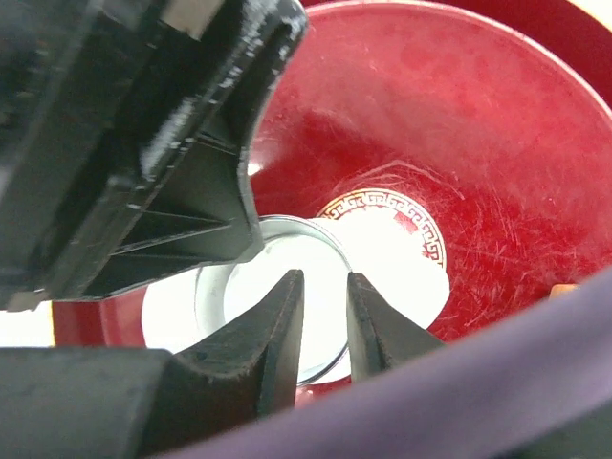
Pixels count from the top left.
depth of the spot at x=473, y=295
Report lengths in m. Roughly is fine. Around 0.20 metres.
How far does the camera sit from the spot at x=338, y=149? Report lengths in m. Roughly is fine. Around 0.22 metres.
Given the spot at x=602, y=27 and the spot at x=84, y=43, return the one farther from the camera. The spot at x=602, y=27.
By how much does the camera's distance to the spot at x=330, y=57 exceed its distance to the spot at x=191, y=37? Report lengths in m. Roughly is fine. Around 0.14 metres.
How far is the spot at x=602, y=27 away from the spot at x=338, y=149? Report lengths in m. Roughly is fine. Around 0.14 metres.
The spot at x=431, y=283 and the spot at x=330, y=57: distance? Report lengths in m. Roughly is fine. Around 0.13 metres.
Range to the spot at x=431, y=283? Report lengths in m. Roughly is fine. Around 0.20 metres.
